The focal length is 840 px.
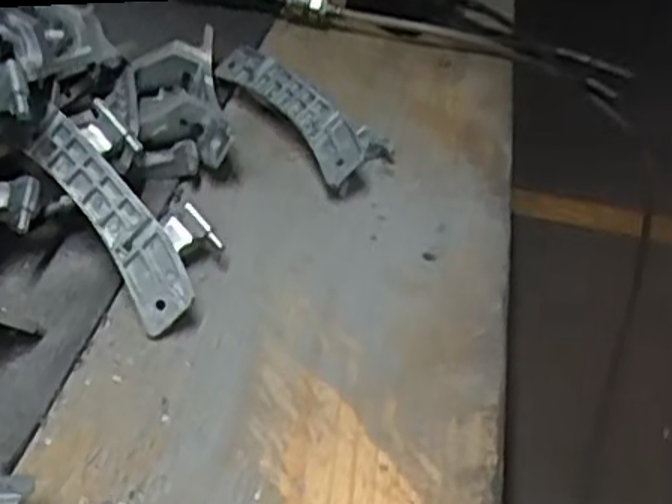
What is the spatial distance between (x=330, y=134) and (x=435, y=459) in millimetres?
238

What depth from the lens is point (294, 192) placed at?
52.0 centimetres

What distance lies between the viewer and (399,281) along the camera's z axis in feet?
1.532

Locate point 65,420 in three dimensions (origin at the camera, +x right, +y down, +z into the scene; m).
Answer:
(-0.116, 0.072, 0.357)

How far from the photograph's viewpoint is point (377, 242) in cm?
48.8

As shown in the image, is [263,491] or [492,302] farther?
[492,302]

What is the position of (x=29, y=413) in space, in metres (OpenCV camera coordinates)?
(-0.130, 0.068, 0.352)

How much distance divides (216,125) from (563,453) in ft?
3.947

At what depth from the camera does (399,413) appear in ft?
1.266

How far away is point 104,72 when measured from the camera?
0.569 m

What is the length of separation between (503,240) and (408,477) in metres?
0.192

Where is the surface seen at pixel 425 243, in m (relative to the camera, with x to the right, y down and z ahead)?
(0.051, -0.005, 0.487)

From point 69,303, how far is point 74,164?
71 millimetres

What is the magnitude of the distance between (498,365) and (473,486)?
3.04 inches

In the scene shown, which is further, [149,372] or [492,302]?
[492,302]

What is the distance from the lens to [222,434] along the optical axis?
0.363 meters

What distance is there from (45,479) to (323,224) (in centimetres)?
22.5

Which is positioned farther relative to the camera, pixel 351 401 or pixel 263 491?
pixel 351 401

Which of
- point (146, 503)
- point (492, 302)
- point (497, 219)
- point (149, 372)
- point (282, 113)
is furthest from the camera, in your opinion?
point (282, 113)

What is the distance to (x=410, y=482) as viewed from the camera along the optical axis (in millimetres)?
353

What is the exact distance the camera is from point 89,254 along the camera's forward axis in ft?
1.441

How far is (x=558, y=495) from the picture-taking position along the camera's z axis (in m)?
1.559

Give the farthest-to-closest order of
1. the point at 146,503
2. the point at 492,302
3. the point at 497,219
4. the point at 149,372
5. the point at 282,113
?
the point at 282,113 → the point at 497,219 → the point at 492,302 → the point at 149,372 → the point at 146,503
